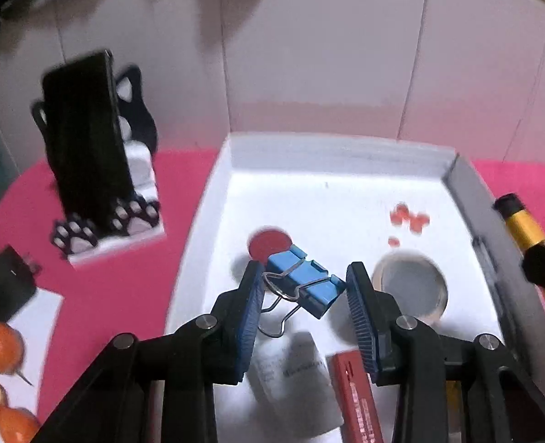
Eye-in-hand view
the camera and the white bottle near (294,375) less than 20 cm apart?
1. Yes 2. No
1.
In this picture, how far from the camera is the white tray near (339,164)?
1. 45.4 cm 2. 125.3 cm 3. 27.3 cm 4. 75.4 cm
3.
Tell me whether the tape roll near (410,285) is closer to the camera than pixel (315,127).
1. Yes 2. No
1.
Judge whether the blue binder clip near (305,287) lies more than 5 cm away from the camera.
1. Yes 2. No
1.
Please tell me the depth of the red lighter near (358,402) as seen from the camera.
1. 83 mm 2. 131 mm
2.
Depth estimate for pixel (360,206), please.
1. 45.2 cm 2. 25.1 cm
2.
